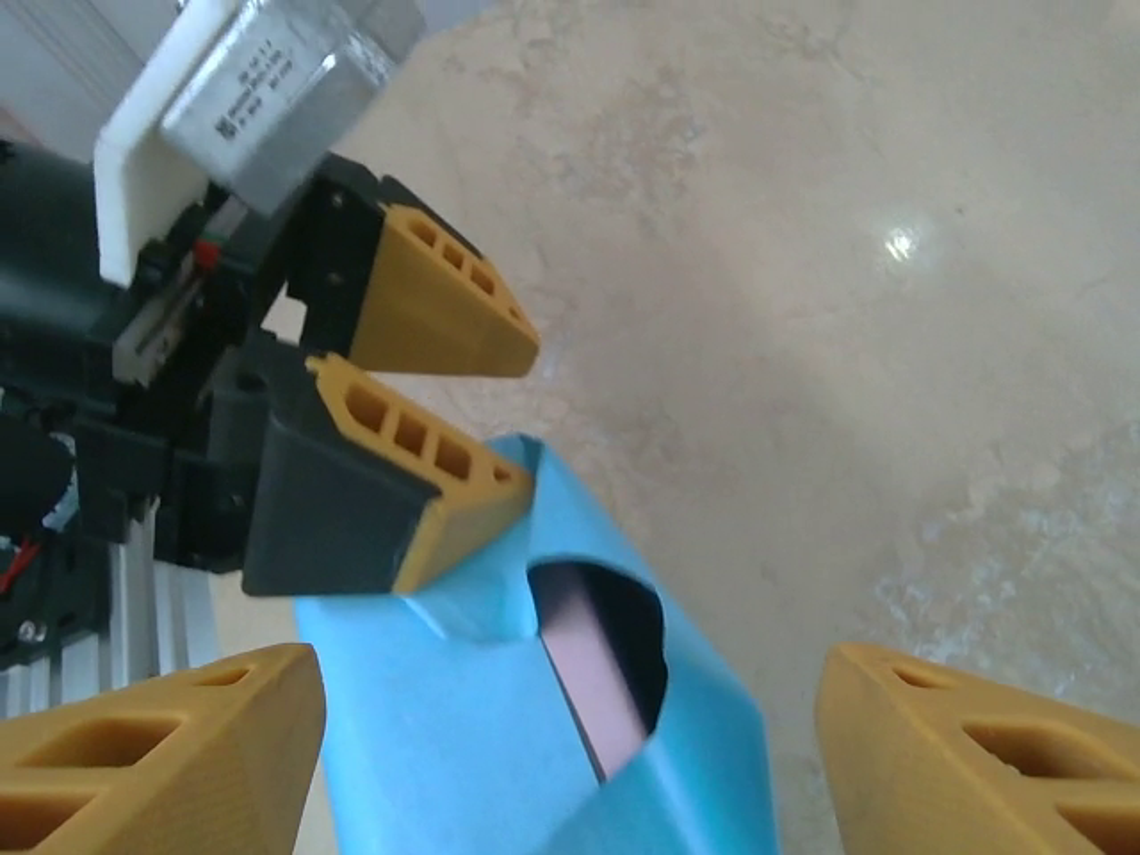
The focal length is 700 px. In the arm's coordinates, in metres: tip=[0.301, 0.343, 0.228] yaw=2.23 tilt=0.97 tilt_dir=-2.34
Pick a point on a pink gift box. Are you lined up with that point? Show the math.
Pink gift box: pixel (595, 686)
Going straight down, the gripper lands at: (636, 723)
Gap right in the image ≈ -0.010 m
Gap up in the image ≈ 0.009 m
Image right, in the arm's axes = (cos(yaw), sin(yaw)) = (cos(2.23), sin(2.23)) = (-0.612, 0.790)
Image up, in the arm's axes = (-sin(yaw), cos(yaw)) = (-0.790, -0.612)
Move = gap right × image right + gap up × image up = -0.010 × (-0.612, 0.790) + 0.009 × (-0.790, -0.612) = (-0.001, -0.013) m
Goal = tip + move = (0.301, 0.343) + (-0.001, -0.013) = (0.300, 0.330) m
Distance to move = √((-0.001)² + (-0.013)²) = 0.013 m
Lined up (within 0.02 m)? 0.013 < 0.02, so yes
